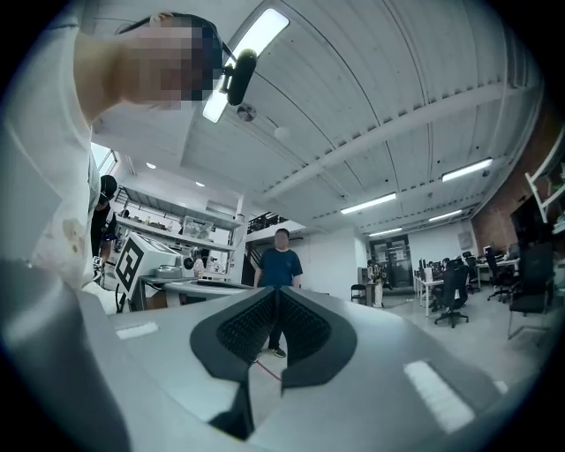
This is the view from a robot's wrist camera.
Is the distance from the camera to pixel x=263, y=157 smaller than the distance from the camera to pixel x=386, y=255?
Yes.
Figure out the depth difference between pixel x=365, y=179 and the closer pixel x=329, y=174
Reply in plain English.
Compared with pixel x=329, y=174, pixel x=365, y=179 is farther from the lens by 0.33 m.
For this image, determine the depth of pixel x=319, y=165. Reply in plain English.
Relative to the camera, pixel x=319, y=165 sits at a depth of 1.96 m.
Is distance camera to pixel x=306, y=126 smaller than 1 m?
No.
